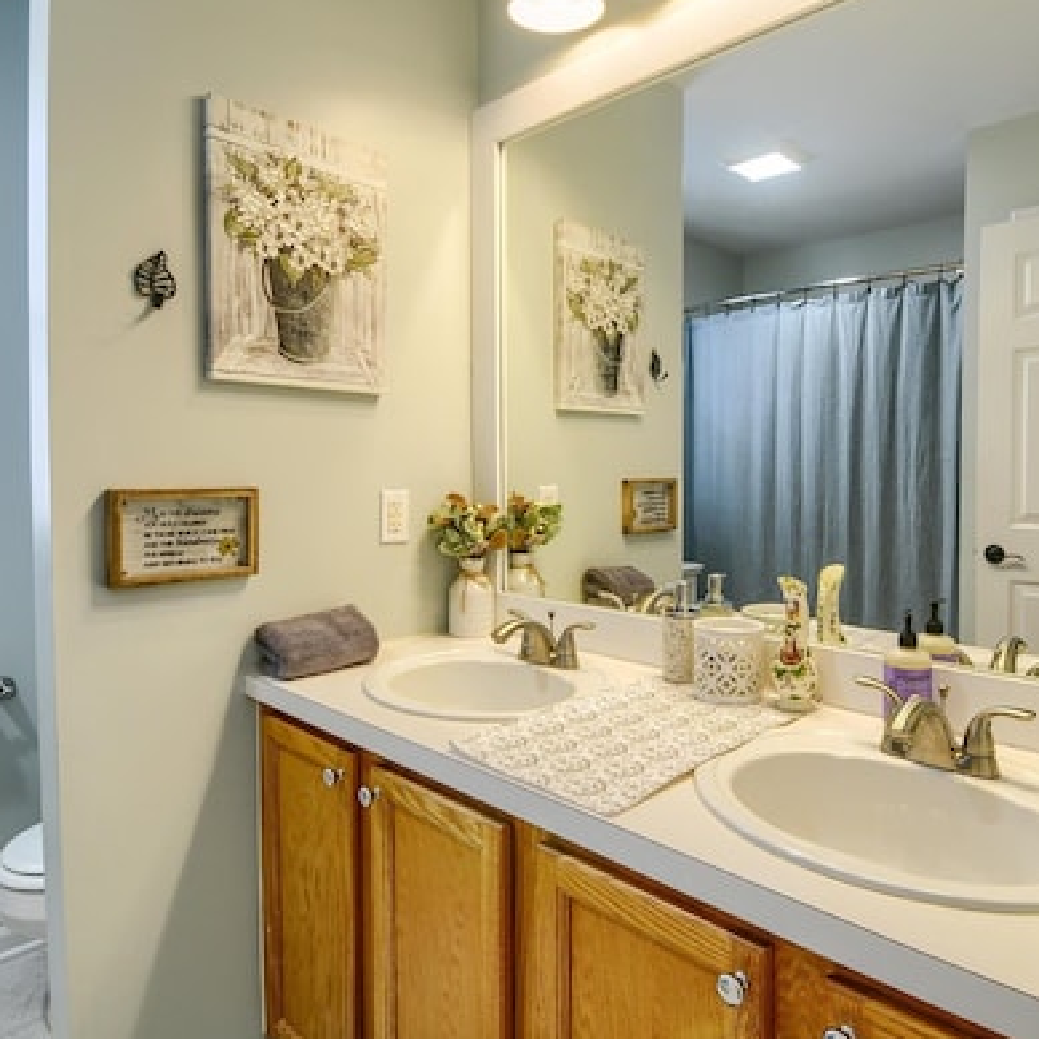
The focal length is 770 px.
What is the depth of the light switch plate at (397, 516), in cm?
182.2
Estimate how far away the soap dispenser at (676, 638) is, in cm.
149.3
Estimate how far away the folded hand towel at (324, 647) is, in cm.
158.8
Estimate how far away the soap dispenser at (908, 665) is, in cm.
118.6
